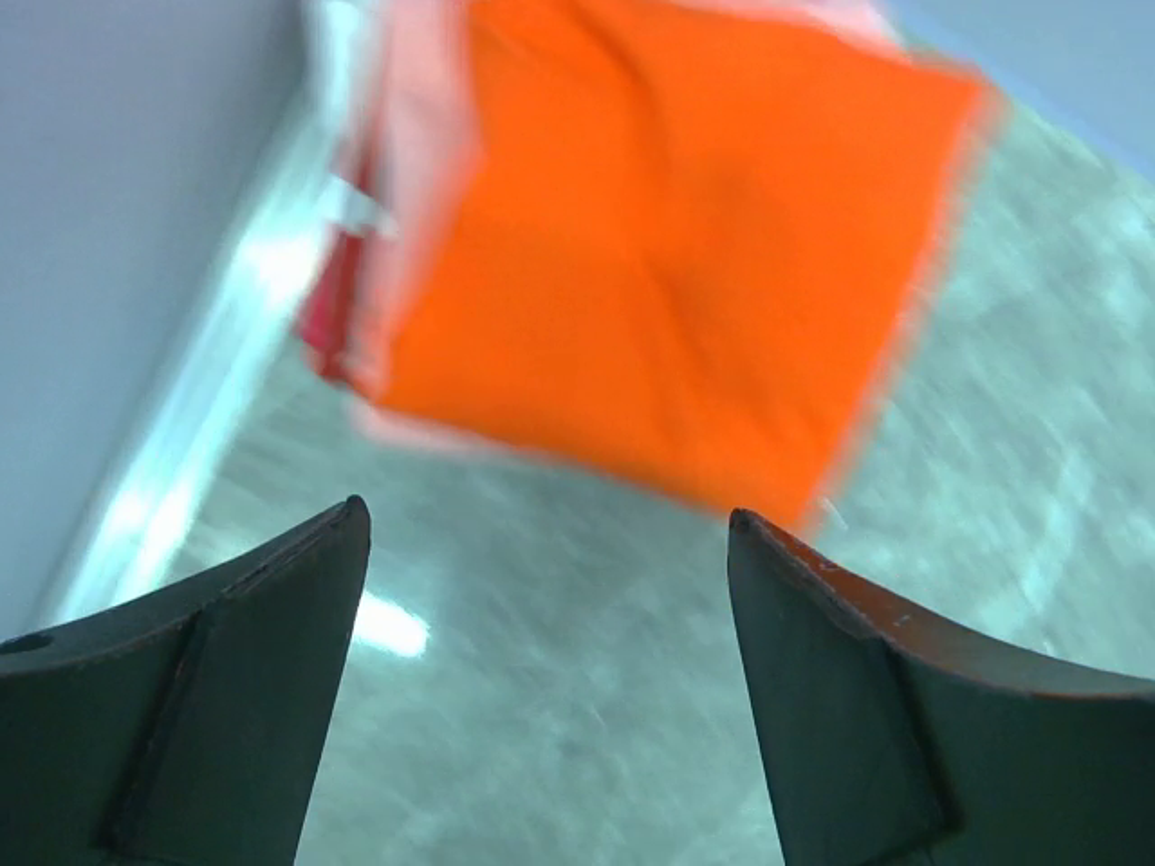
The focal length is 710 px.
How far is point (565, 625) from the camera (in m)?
0.394
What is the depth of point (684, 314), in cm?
30.6
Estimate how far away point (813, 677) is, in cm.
9.6
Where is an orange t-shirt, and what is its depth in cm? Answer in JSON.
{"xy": [668, 253], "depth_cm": 30.0}
